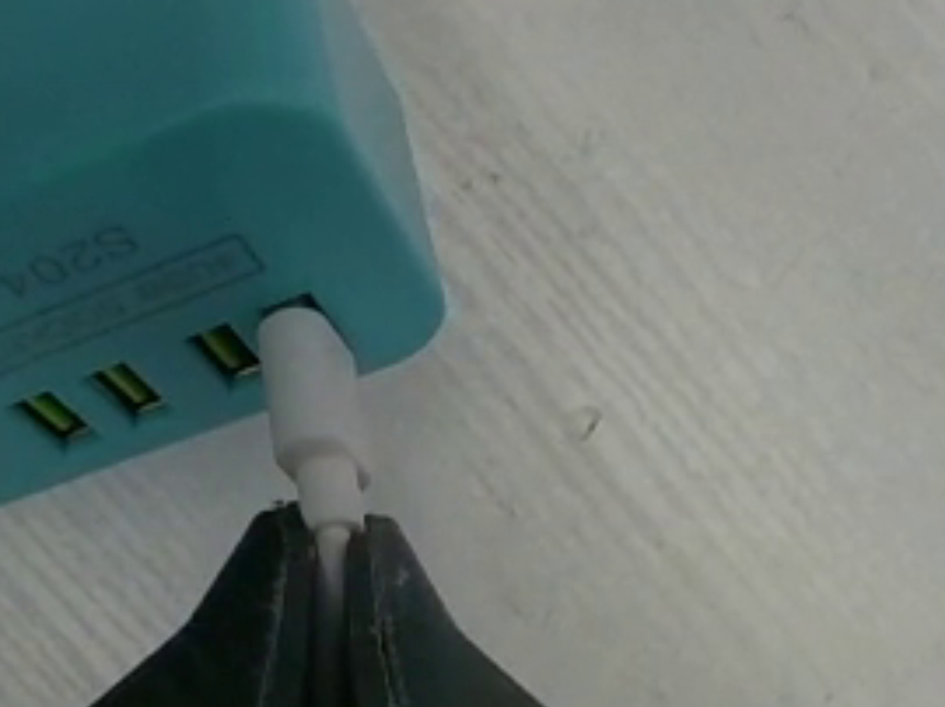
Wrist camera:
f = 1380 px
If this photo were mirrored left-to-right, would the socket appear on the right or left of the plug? right
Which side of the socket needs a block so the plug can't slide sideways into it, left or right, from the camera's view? right
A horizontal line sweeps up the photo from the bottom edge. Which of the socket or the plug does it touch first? the plug
